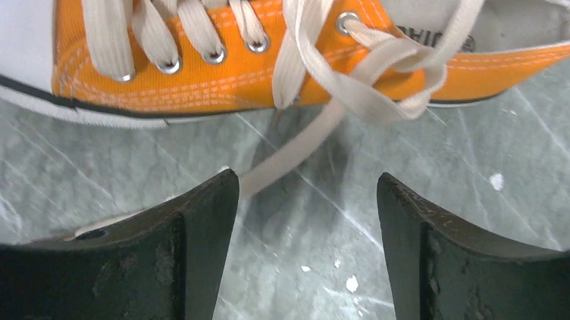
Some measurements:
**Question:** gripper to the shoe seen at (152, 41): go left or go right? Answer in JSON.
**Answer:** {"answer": "left"}

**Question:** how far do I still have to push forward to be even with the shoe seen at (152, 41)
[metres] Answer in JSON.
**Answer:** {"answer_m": 0.018}

